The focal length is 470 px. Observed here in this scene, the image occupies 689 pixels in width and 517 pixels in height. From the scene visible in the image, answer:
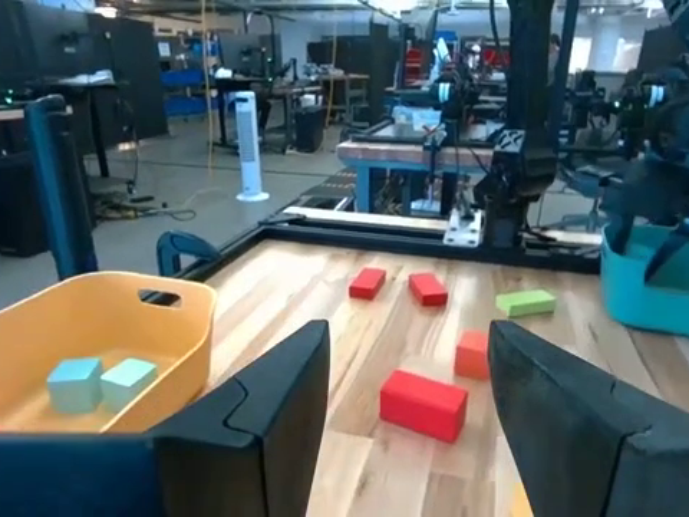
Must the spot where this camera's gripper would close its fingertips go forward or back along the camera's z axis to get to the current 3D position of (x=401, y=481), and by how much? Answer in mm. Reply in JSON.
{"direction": "forward", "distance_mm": 196}

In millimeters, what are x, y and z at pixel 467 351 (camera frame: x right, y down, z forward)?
(108, 81, 401)

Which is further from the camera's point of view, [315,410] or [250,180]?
[250,180]

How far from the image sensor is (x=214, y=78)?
16.349 ft

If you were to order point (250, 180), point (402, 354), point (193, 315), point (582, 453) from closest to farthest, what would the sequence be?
point (582, 453), point (193, 315), point (402, 354), point (250, 180)

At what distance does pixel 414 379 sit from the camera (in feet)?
1.174

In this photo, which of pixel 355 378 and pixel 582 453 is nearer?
pixel 582 453

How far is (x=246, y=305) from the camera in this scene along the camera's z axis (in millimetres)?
543

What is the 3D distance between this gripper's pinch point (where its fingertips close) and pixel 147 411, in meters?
0.270

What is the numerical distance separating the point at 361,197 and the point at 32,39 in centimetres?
321.0

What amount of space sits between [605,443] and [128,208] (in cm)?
408.3

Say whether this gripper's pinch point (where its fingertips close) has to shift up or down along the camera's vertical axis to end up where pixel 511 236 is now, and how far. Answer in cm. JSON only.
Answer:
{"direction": "up", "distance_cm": 5.1}

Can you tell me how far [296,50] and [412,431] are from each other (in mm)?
5458

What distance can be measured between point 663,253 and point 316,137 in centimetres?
527.2

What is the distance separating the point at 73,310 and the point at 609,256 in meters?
0.522

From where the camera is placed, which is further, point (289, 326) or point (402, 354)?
point (289, 326)

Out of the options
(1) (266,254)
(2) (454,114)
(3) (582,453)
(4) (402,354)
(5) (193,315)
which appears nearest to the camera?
(3) (582,453)

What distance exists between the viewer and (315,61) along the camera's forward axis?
5.201 meters

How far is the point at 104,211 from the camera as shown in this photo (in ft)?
12.331

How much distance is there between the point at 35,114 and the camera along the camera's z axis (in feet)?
5.285

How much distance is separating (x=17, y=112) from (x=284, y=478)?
12.384 ft

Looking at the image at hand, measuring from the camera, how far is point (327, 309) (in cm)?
53.2

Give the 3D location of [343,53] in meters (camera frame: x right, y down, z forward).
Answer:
(-0.002, -2.239, 5.106)

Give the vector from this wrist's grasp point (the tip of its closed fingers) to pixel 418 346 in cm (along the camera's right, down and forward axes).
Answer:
(5.7, 6.7, 34.6)

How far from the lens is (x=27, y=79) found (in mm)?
3535

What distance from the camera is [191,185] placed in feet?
15.166

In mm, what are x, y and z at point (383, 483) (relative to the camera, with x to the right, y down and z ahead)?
(26, 148, 304)
